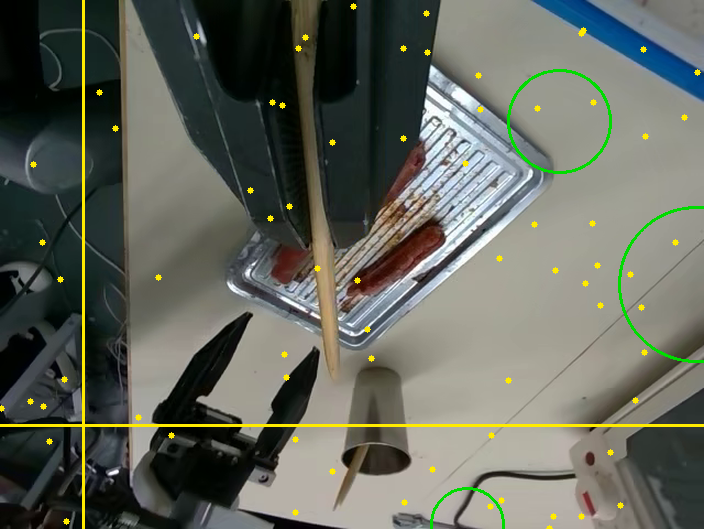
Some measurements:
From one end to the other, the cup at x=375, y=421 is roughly 0.101 metres.
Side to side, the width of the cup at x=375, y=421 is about 0.053 metres.
